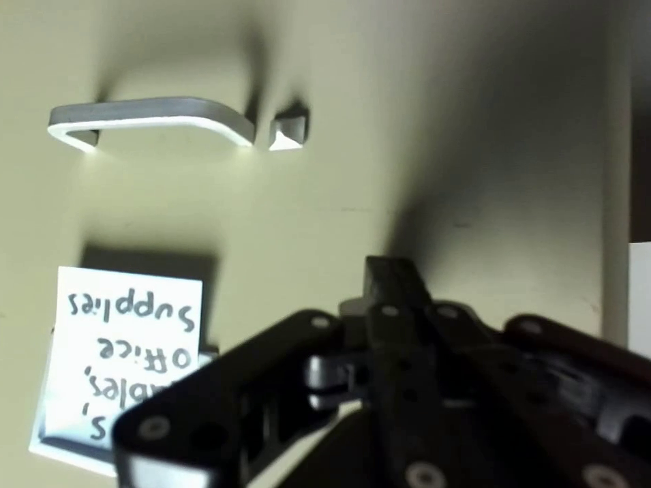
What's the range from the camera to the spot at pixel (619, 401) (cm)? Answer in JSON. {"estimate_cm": 10.9}
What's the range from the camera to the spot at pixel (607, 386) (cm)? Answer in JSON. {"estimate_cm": 11.0}
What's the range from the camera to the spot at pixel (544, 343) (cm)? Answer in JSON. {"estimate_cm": 11.9}
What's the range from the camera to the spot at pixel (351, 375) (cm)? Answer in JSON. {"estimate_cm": 12.0}
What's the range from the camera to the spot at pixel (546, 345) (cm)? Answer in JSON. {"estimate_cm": 11.8}
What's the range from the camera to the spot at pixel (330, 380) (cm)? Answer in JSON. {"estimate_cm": 11.9}
